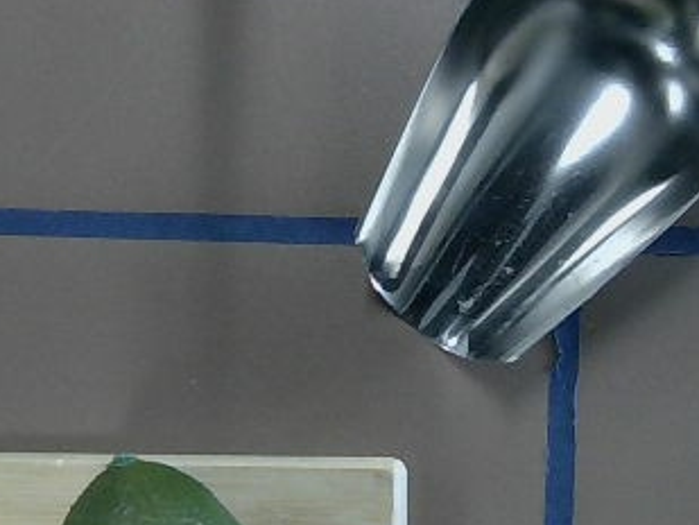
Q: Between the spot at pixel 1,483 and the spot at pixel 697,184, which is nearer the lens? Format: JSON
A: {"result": "spot at pixel 697,184"}
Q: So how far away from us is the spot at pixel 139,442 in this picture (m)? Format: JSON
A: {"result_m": 0.388}
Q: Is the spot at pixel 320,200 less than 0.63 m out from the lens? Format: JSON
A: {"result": true}
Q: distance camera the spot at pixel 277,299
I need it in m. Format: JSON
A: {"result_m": 0.384}
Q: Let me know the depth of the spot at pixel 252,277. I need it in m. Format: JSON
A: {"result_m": 0.386}
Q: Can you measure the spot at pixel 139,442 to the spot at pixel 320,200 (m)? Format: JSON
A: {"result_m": 0.110}
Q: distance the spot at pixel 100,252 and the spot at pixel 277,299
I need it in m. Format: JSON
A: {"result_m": 0.069}
